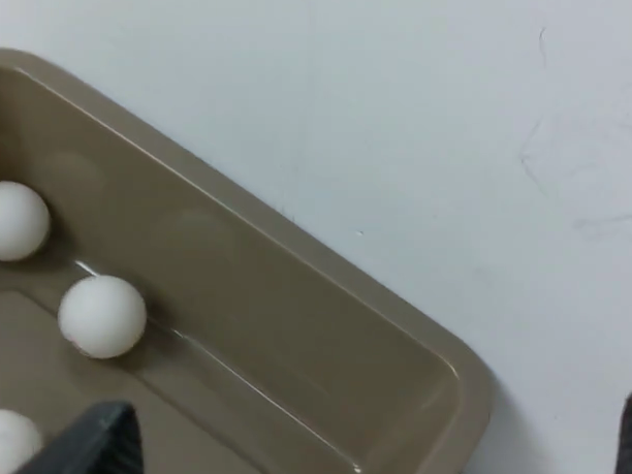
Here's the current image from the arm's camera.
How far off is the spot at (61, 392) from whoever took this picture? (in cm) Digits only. 46.5
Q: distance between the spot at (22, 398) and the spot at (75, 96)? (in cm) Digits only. 14.8
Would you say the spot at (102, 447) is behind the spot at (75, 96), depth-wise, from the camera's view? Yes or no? no
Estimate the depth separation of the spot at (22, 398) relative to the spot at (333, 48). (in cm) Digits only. 10.7
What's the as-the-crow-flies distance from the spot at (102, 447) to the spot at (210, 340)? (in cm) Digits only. 39.3
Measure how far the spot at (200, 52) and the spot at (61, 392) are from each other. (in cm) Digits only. 18.4
